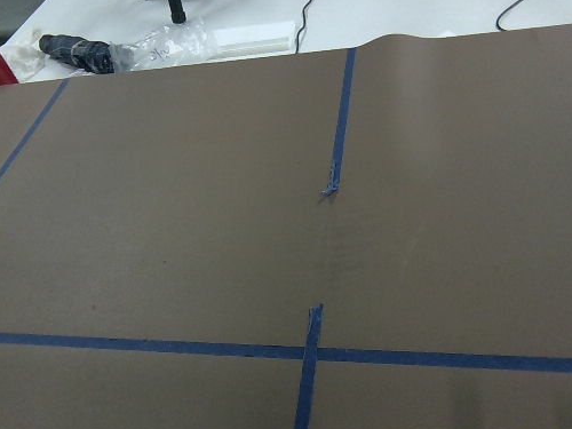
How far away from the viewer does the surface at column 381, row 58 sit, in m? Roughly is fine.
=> 0.62
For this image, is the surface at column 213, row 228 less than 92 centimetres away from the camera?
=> Yes.
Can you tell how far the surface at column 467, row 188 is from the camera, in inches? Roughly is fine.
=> 18
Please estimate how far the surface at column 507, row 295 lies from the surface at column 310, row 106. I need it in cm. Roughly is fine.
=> 30
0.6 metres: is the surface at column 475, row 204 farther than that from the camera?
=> No.
